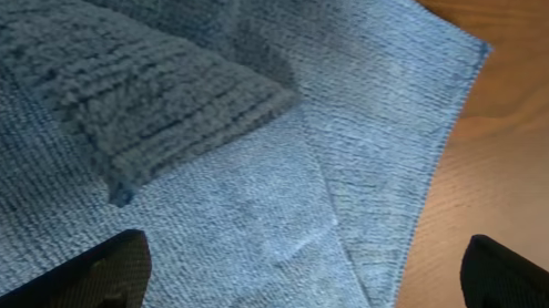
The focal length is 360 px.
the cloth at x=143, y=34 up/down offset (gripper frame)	up 2.0 in
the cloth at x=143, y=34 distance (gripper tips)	2.9 in
